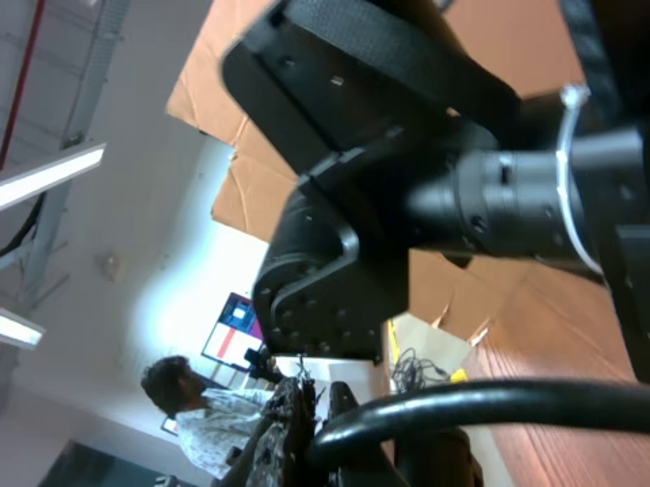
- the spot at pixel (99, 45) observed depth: 3.38 m.
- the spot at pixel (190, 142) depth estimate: 3.75 m.
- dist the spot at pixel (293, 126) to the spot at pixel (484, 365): 0.91 m.
